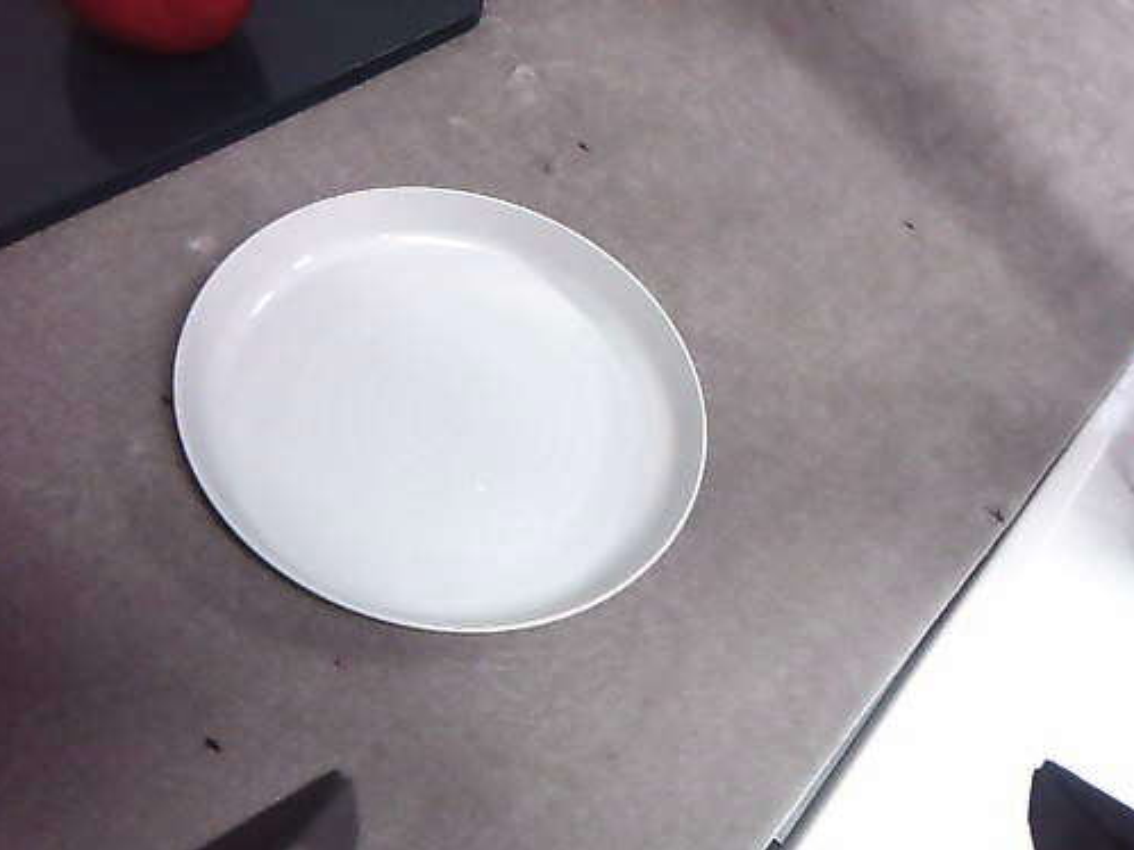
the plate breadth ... 18.7 cm
